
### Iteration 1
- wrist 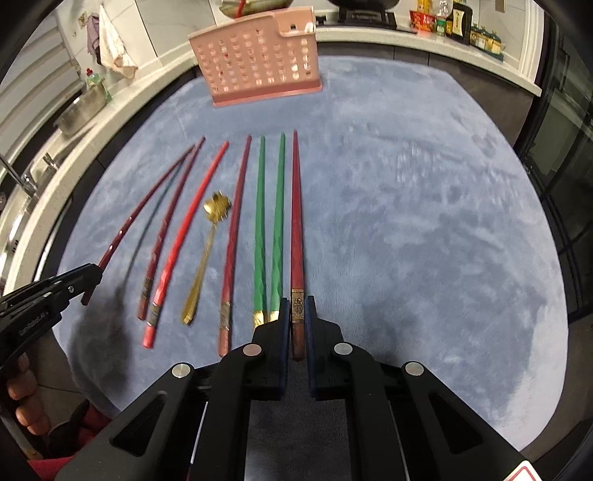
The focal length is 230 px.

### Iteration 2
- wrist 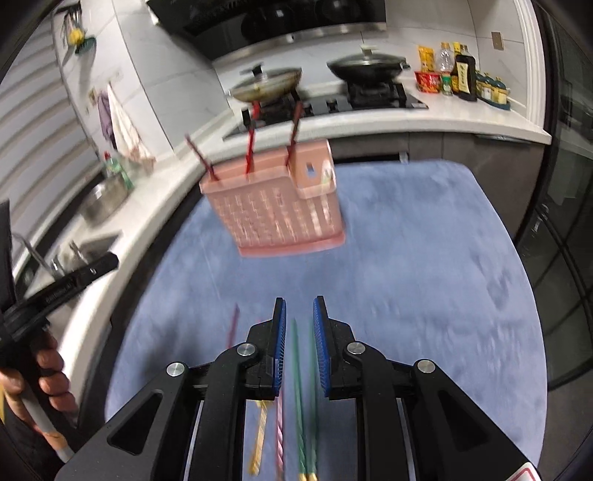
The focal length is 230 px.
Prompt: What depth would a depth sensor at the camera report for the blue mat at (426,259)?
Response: Around 11.6 inches.

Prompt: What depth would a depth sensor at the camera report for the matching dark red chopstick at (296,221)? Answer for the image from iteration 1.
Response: Around 7.2 inches.

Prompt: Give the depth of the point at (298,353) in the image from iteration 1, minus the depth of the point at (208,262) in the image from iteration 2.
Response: -11.6 inches.

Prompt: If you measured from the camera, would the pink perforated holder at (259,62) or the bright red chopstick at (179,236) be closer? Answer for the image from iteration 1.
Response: The bright red chopstick.

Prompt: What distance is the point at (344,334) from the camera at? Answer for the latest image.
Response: Around 3.5 inches.

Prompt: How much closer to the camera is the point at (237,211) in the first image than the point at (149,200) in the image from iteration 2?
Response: 15.6 inches.

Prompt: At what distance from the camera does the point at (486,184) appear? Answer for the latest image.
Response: Around 24.3 inches.

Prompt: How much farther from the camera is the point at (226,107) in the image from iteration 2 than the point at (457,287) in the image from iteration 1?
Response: 36.3 inches.

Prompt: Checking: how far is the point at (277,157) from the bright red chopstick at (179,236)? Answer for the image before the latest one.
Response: Around 5.0 inches.

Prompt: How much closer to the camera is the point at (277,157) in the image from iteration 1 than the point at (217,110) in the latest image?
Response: 29.6 inches.

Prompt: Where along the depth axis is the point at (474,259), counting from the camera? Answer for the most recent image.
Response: Around 10.5 inches.

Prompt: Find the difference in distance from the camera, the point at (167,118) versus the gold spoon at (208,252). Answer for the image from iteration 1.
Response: Around 6.4 inches.

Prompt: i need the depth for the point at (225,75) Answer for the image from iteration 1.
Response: Around 10.5 inches.

